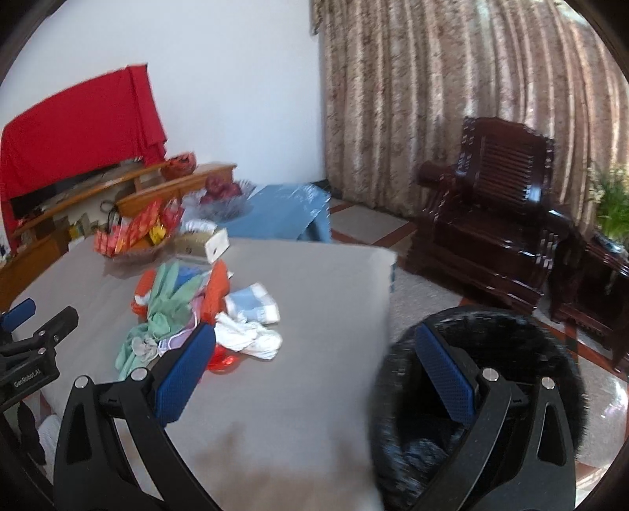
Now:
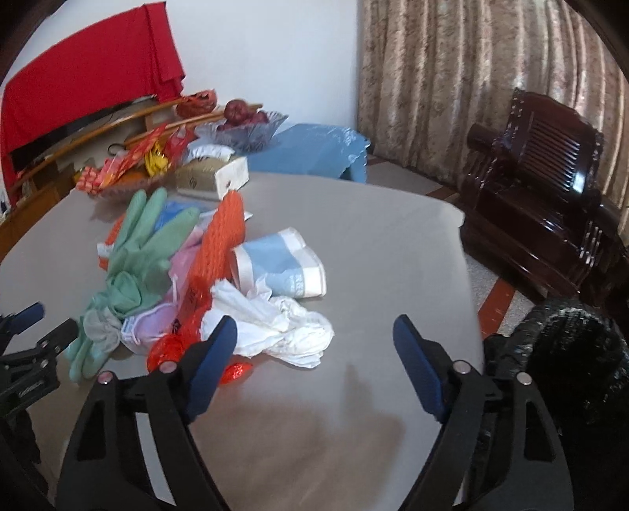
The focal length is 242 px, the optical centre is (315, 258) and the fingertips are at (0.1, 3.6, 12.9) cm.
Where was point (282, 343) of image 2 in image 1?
[252, 344]
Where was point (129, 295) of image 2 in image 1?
[162, 326]
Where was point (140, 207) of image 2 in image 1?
[164, 274]
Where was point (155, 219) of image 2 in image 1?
[175, 281]
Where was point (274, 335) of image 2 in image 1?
[249, 340]
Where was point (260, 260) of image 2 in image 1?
[239, 302]
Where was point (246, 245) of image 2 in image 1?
[231, 295]
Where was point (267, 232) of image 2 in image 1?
[243, 286]
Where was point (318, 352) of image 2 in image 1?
[273, 350]
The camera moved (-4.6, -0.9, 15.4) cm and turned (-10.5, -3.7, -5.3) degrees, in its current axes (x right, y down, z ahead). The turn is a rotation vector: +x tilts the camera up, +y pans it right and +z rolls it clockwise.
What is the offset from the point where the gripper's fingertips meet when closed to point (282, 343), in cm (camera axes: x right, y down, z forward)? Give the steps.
Same point in image 1: (252, 344)
Lens distortion: too large to triangulate
Estimated depth ~ 15.7 cm
Right of the camera ~ -2.3 cm
Down from the camera ~ 5.8 cm
Offset = (right, down, depth) - fingertips = (-2.3, 5.8, 15.7) - (0.1, 3.6, 12.9) = (-2.4, 2.2, 2.8) cm
Between the fingers? no
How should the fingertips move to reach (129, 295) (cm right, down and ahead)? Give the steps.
Same point in image 1: (162, 326)
Lens distortion: significant, but it mostly cancels in the depth
With the camera's turn undone = (162, 326) rotated by (10.5, 3.7, 5.3) degrees = (184, 266)
Shift in x = 184 - 129 = 55 px
Pixels from centre = 184 - 315 = -131 px
Depth = (focal length * move right - pixels from centre * move ahead) / shift = (242 * (-4.6) - (-131) * 15.4) / 55 = (-1113.2 - (-2017.4)) / 55 = 904.2 / 55 = 16.4 cm
Right of the camera ~ -16.4 cm
Down from the camera ~ 3.3 cm
Offset = (right, down, depth) - fingertips = (-16.4, 3.3, 16.4) - (0.1, 3.6, 12.9) = (-16.5, -0.3, 3.5) cm
Between the fingers? no
